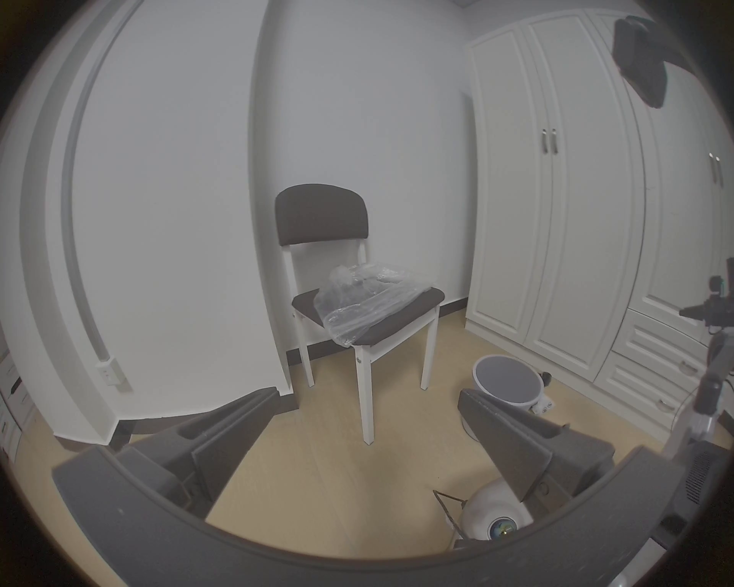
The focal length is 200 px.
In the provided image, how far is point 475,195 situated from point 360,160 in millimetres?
887

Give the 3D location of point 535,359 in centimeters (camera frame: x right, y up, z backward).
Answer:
(85.1, -33.4, -77.5)

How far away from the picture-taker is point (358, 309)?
0.431m

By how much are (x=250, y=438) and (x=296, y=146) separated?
92.0 centimetres

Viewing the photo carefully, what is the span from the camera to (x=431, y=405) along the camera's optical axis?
0.686 metres

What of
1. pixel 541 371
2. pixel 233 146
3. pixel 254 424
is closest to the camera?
pixel 254 424

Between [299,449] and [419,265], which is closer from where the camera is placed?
[299,449]

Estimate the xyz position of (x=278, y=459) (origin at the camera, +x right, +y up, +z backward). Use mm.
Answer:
(-283, -533, -481)

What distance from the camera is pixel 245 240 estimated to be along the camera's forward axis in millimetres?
468

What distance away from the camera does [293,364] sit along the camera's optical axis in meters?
0.938

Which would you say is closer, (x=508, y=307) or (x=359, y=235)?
(x=359, y=235)

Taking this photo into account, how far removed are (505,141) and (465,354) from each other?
1.100 metres

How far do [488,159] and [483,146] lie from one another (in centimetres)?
8.0

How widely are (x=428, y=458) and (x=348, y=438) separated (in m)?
0.270

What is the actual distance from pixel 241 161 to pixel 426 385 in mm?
988

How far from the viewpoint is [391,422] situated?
2.072ft

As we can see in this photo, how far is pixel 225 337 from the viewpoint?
507 mm

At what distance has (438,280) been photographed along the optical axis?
49.27 inches

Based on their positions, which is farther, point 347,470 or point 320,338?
point 320,338

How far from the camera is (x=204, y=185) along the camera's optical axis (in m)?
0.372

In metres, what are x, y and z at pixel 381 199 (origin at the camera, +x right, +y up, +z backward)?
(0.071, 0.456, -0.904)

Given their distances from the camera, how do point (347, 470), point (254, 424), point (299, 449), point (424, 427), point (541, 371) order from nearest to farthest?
point (254, 424) < point (347, 470) < point (299, 449) < point (424, 427) < point (541, 371)

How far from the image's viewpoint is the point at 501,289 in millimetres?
911
